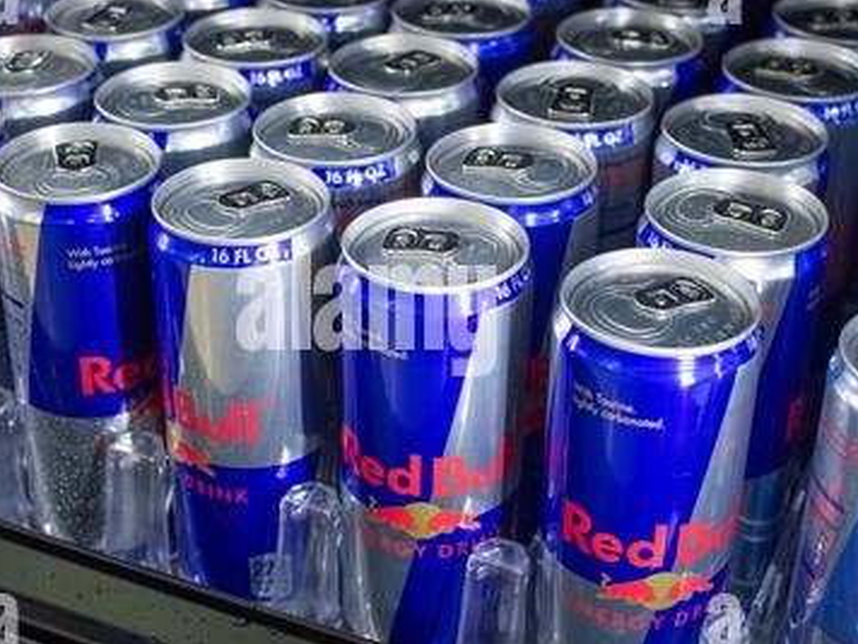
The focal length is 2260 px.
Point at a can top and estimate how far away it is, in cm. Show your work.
Position in the image: (661, 302)
Opposite edges: (560, 293), (757, 312)
Size in the image = sqrt((757 - 560)**2 + (312 - 293)**2) = 198 px
Actual size ~ 6.1 cm
Depth = focal length * actual size / size in the image = 2260 * 6.1 / 198 = 69.6 cm
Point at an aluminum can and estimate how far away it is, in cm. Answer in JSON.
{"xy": [427, 406], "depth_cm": 68.9}
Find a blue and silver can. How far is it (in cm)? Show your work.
Position in the image: (239, 363)
Opposite edges: (239, 594), (244, 160)
Size in the image = sqrt((244 - 239)**2 + (594 - 160)**2) = 434 px
Actual size ~ 14.0 cm
Depth = focal length * actual size / size in the image = 2260 * 14.0 / 434 = 72.9 cm
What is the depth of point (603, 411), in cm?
66.3
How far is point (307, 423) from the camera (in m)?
0.741
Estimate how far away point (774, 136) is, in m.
0.785
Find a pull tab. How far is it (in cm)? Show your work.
Position in the image: (673, 295)
Opposite edges: (635, 297), (712, 293)
Size in the image = sqrt((712 - 635)**2 + (297 - 293)**2) = 77 px
Actual size ~ 2.4 cm
Depth = focal length * actual size / size in the image = 2260 * 2.4 / 77 = 70.4 cm
